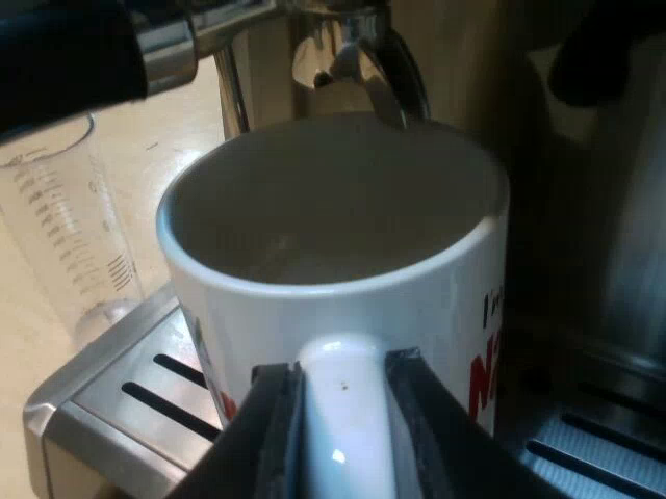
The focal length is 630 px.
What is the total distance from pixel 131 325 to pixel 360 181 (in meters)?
0.129

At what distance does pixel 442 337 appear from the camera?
0.137 m

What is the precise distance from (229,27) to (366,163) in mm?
61

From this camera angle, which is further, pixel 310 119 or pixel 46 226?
pixel 46 226

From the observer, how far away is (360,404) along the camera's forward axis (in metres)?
0.105

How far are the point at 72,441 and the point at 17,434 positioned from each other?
0.307 ft

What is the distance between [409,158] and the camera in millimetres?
173

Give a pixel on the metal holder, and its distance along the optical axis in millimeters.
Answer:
[353, 61], 156 millimeters

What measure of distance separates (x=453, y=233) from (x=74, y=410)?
0.483 feet

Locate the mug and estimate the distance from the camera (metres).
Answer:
[333,207], 0.188 metres

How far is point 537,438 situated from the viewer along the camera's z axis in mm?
207

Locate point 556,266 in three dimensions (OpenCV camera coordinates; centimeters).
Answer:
(7.4, 0.2, 22.2)

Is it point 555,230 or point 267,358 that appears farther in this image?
point 555,230

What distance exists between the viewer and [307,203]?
0.614 feet

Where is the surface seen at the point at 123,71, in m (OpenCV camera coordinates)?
(-0.041, -0.036, 0.121)

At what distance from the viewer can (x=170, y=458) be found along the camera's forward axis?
206 millimetres

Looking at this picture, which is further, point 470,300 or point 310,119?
point 310,119

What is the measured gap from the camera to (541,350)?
0.770ft

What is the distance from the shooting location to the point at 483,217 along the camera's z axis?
141 millimetres
